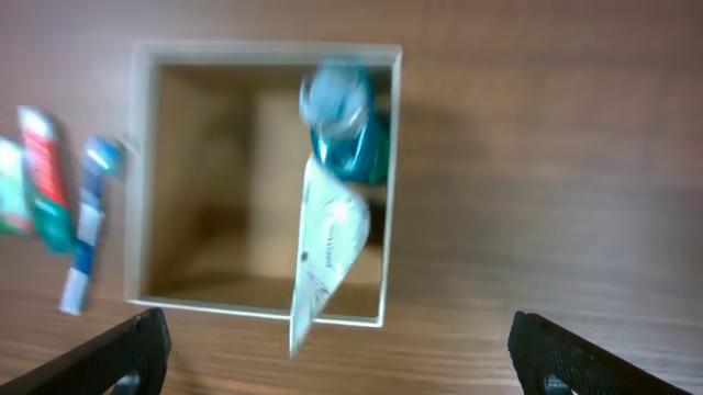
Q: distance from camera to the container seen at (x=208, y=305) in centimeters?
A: around 25.1 centimeters
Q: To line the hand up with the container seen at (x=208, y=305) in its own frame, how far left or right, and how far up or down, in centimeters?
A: left: 10.0 centimeters, down: 10.4 centimeters
